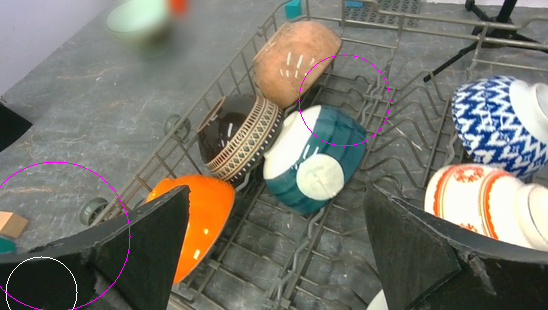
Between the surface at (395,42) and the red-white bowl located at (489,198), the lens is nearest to the red-white bowl located at (489,198).
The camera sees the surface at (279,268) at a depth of 31.4 centimeters.
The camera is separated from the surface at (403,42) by 48.8 centimeters.
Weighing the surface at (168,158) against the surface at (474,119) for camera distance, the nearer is the surface at (474,119).
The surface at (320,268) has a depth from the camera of 30.6 centimeters.
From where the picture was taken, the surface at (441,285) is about 7.7 centimeters away.
